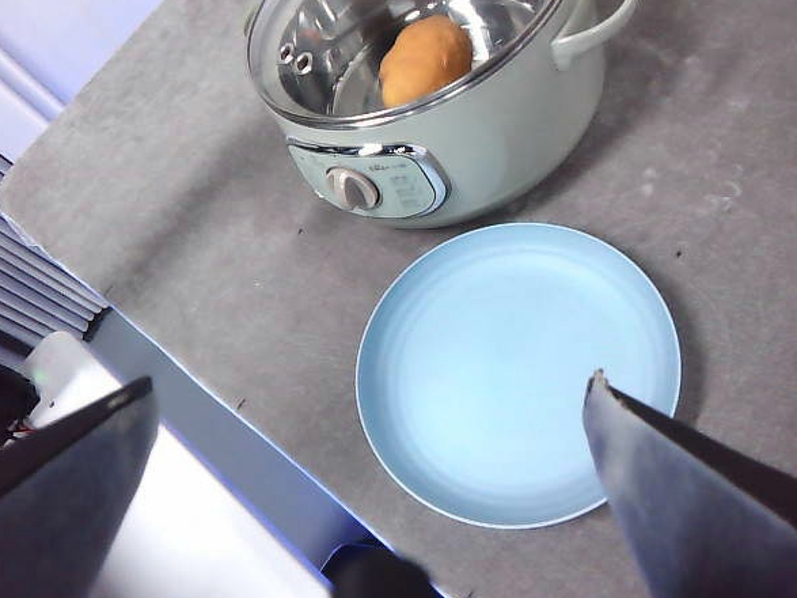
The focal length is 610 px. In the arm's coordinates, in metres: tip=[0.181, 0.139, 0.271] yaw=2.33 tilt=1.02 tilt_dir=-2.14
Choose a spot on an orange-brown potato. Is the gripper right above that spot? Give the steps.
Orange-brown potato: at (431, 53)
Going straight down, the gripper lands at: (536, 579)
Error right in the picture ~ -0.013 m
Error up in the picture ~ 0.317 m
Picture right, in the arm's axes = (cos(yaw), sin(yaw)) = (cos(2.33), sin(2.33)) = (-0.688, 0.725)
Picture up, in the arm's axes = (-sin(yaw), cos(yaw)) = (-0.725, -0.688)
Move = error right * picture right + error up * picture up = -0.013 * (-0.688, 0.725) + 0.317 * (-0.725, -0.688) = (-0.221, -0.228) m
Target = tip + move = (0.181, 0.139) + (-0.221, -0.228) = (-0.040, -0.089) m
Length of the move = sqrt((-0.221)**2 + (-0.228)**2) = 0.318 m
Lined up (within 0.02 m)? 0.318 >= 0.02, so no
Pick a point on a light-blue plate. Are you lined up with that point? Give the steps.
Light-blue plate: at (488, 337)
Going straight down, the gripper lands at: (536, 579)
Error right in the picture ~ -0.010 m
Error up in the picture ~ 0.148 m
Picture right, in the arm's axes = (cos(yaw), sin(yaw)) = (cos(2.33), sin(2.33)) = (-0.688, 0.725)
Picture up, in the arm's axes = (-sin(yaw), cos(yaw)) = (-0.725, -0.688)
Move = error right * picture right + error up * picture up = -0.010 * (-0.688, 0.725) + 0.148 * (-0.725, -0.688) = (-0.100, -0.109) m
Target = tip + move = (0.181, 0.139) + (-0.100, -0.109) = (0.081, 0.030) m
Length of the move = sqrt((-0.100)**2 + (-0.109)**2) = 0.148 m
Lined up (within 0.02 m)? 0.148 >= 0.02, so no
